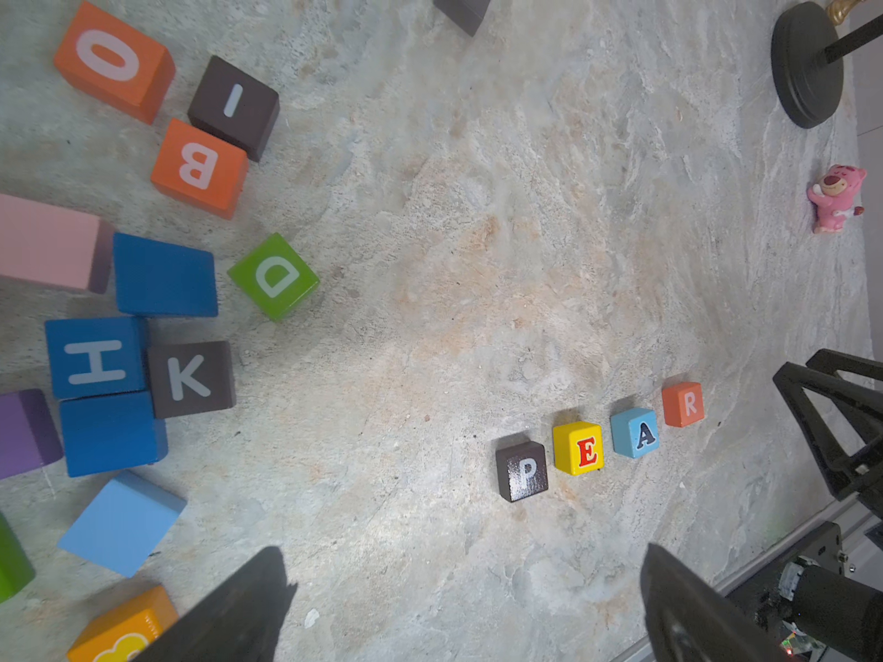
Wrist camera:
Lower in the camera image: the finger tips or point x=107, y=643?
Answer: Point x=107, y=643 is lower in the camera image.
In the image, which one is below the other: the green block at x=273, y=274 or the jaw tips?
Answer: The jaw tips appear below the green block at x=273, y=274 in the image.
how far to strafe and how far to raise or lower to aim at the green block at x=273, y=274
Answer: Just 0.09 metres left and 0.04 metres up.
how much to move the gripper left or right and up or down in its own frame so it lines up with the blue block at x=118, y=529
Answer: It's 0.14 metres left and 0.04 metres down.
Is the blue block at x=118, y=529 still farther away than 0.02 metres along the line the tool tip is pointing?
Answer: yes
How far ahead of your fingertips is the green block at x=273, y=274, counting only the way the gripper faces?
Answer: Estimated 0.11 metres.
